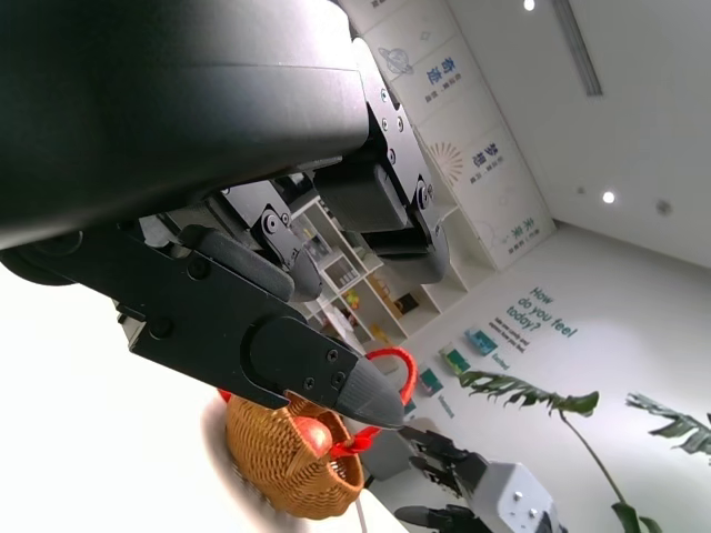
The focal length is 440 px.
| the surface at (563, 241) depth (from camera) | 3.89 m |
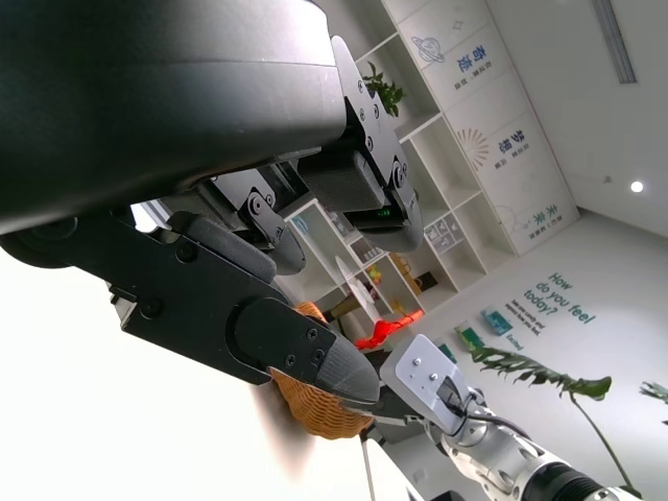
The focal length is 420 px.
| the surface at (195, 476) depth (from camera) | 0.36 m |
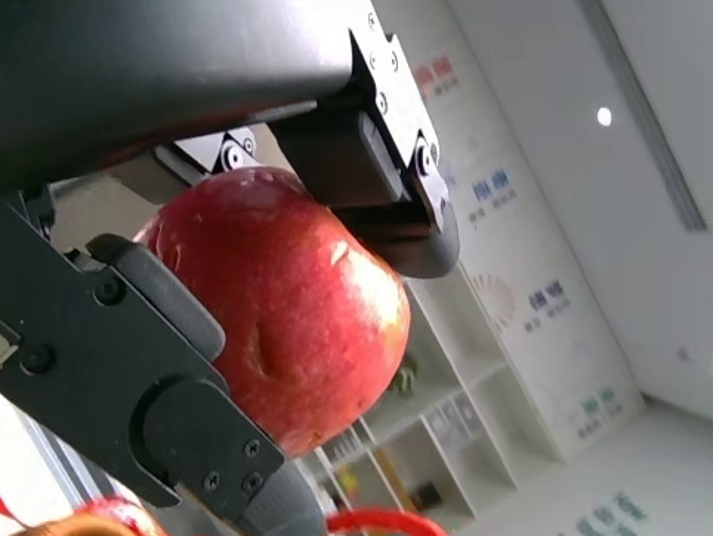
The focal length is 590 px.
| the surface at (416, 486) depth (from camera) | 3.99 m |
